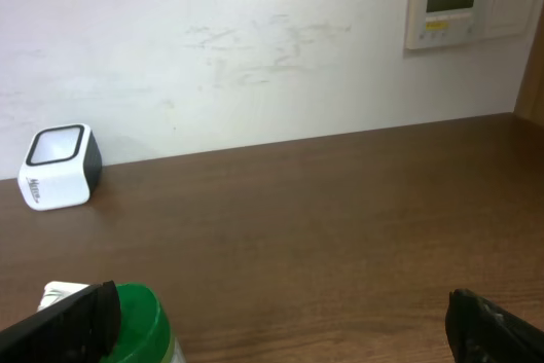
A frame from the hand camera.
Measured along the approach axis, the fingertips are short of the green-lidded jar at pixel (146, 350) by 6.0 centimeters.
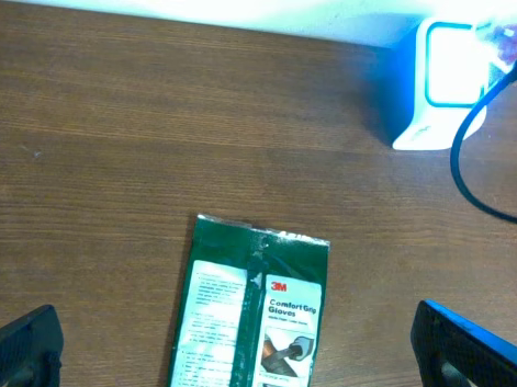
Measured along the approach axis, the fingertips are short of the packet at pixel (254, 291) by 19.7 centimeters.
